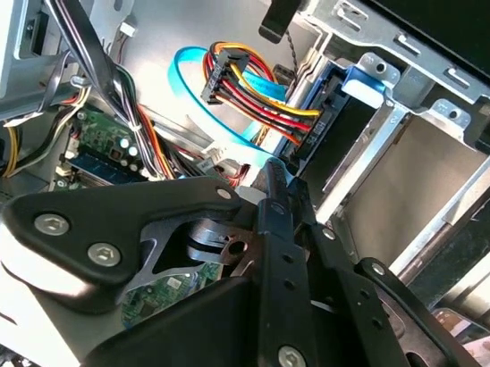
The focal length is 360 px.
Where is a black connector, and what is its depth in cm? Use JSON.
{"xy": [228, 57], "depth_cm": 14.5}
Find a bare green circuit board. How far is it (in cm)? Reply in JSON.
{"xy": [147, 301], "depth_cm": 39.0}
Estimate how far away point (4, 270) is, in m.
0.072
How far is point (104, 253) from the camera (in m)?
0.071
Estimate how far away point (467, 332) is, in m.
0.375
